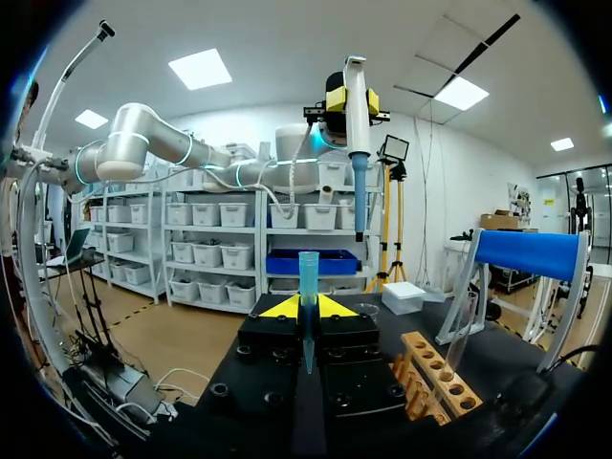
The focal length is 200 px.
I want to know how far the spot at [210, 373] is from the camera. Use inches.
The depth is 38.0 in.
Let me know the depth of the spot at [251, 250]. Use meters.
The depth is 1.954 m.
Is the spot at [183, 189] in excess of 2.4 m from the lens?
no
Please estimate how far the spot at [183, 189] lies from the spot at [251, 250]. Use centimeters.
Approximately 100.9 cm.
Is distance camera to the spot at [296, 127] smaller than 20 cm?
no
